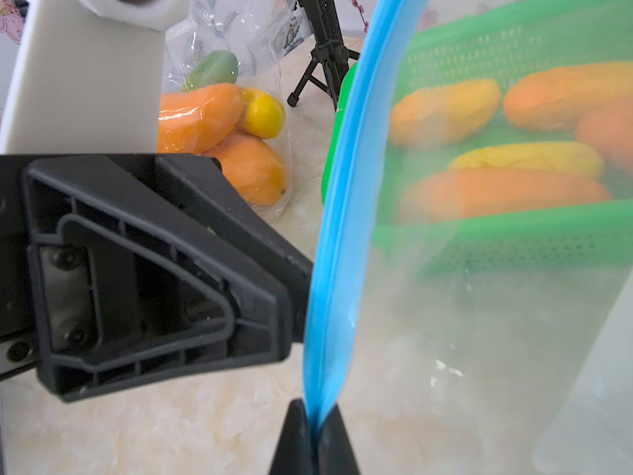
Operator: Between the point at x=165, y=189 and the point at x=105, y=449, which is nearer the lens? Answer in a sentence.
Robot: Of the point at x=105, y=449 and the point at x=165, y=189, nearest the camera position is the point at x=165, y=189.
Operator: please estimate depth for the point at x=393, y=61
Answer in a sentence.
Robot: The z-distance from the camera to the point at x=393, y=61 is 7.0 centimeters.
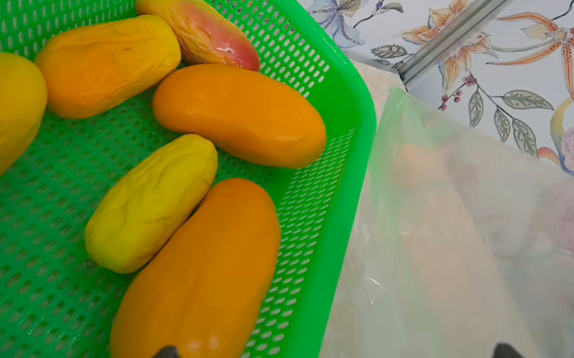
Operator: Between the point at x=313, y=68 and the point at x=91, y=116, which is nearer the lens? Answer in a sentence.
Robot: Of the point at x=91, y=116 and the point at x=313, y=68, nearest the camera position is the point at x=91, y=116.
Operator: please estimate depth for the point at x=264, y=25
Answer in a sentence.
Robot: The z-distance from the camera to the point at x=264, y=25 is 38.4 centimeters.
